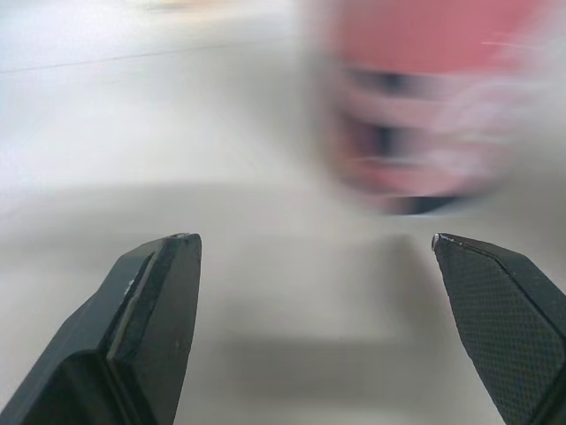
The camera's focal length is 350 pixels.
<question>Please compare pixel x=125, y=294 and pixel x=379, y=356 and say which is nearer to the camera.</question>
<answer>pixel x=125, y=294</answer>
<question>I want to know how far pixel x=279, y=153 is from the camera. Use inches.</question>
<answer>5.7</answer>
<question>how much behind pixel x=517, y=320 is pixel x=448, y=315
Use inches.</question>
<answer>1.1</answer>
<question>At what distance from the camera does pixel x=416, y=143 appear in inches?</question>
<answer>3.9</answer>
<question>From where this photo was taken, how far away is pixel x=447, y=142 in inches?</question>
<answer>3.9</answer>
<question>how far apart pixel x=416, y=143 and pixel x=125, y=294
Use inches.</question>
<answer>3.2</answer>
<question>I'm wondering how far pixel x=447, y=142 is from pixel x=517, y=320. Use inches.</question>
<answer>2.1</answer>
